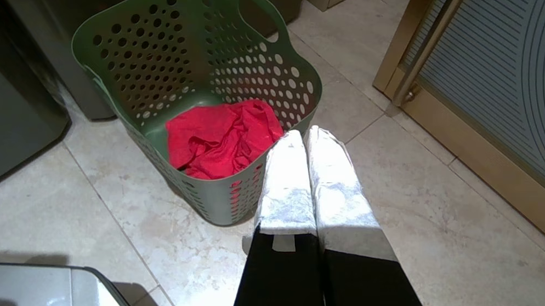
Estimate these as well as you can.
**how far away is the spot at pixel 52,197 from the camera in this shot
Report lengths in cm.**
73.3 cm

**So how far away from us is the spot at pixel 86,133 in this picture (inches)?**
32.0 in

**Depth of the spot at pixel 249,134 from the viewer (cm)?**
71.3 cm

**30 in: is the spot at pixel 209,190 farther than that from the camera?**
nope

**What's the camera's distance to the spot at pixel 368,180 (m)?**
0.799 m

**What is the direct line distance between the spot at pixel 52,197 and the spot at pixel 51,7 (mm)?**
381 mm

